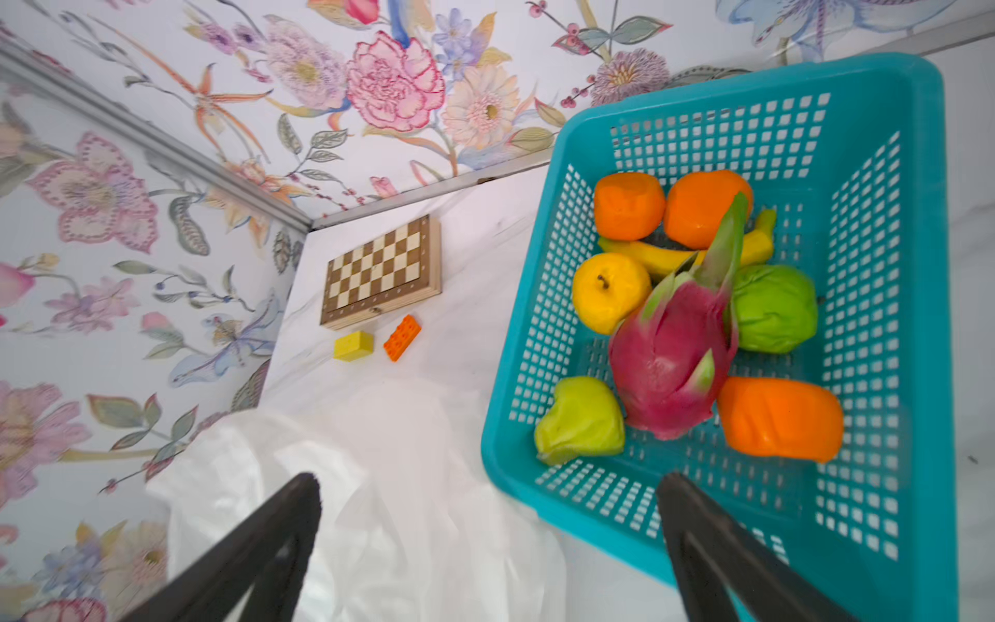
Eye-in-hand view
1. To centre the orange at column 702, row 193 by trimming the frame, which side should I trim, left or right?
left
2. Suppose the orange at column 702, row 193 gets bumped rightward in the photo. Does that move it toward the centre?
no
3. Is nudging the green fruit at column 582, row 428 to the left in the camera frame the way to close the gap between it and the gripper?
yes
